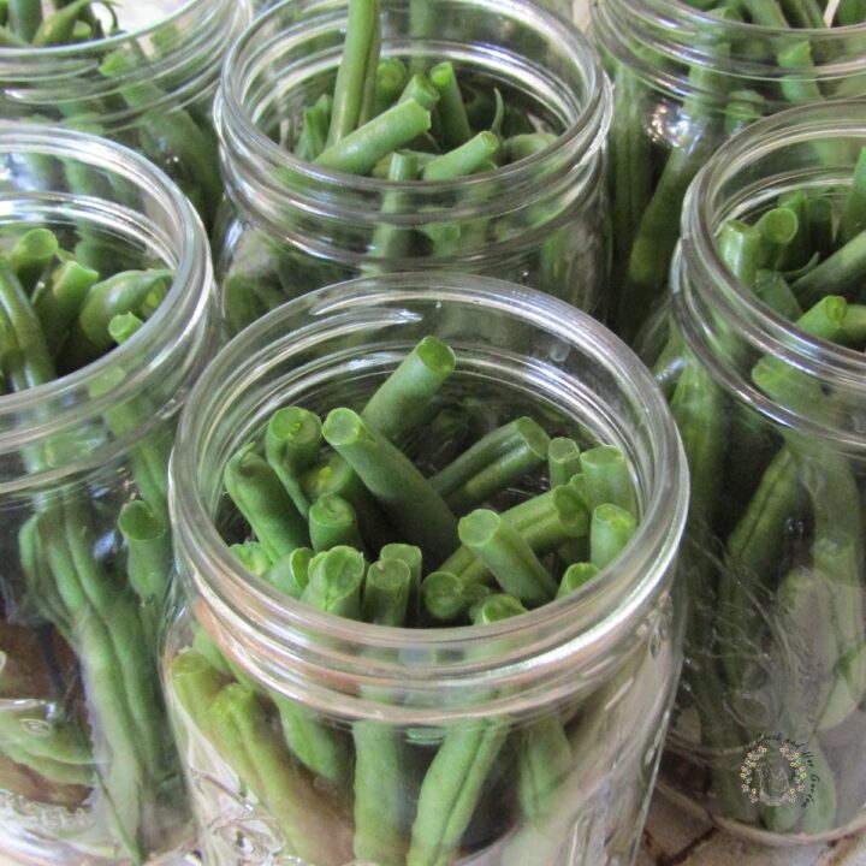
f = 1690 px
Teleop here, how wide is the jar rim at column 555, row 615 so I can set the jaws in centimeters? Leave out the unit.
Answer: 8.2
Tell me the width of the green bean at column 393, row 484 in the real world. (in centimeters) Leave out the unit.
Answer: 0.8
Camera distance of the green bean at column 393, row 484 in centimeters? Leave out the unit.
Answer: 28.2
